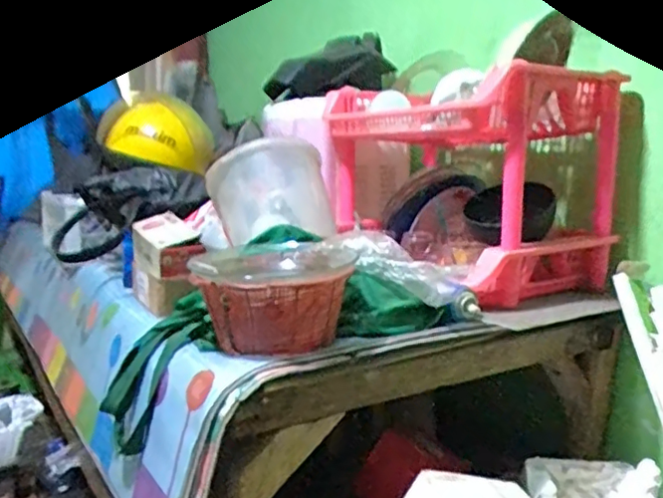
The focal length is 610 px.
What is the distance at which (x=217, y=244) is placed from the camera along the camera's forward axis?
3.228 ft

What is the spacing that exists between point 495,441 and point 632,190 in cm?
49.5

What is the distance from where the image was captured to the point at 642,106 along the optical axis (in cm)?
96.3

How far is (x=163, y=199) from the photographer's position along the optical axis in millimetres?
1076

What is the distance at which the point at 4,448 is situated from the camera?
1.461 metres

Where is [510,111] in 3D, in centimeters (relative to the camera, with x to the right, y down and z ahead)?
(25.6, -19.8, 86.8)

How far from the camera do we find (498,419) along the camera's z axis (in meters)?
1.080

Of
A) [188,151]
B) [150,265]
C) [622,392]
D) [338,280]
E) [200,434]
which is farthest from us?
[188,151]

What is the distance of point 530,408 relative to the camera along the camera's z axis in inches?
42.45

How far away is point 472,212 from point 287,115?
0.425 meters

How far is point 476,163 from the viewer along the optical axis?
1223 millimetres

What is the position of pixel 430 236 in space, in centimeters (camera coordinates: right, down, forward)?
(18.1, -2.3, 110.9)

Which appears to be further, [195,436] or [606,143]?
[606,143]

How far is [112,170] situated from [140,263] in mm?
214

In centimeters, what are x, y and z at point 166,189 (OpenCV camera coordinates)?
(-29.4, -10.6, 108.0)

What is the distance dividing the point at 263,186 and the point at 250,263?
10.34 inches

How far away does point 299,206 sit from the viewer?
110.7 cm

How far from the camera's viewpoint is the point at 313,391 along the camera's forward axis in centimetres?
69.5

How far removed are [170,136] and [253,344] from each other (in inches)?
21.43

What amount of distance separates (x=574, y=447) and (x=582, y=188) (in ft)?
1.532

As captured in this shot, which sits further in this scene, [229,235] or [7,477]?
[7,477]

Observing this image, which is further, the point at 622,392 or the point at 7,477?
the point at 7,477

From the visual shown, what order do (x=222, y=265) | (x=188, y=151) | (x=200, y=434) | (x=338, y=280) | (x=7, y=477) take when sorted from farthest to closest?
1. (x=7, y=477)
2. (x=188, y=151)
3. (x=222, y=265)
4. (x=338, y=280)
5. (x=200, y=434)
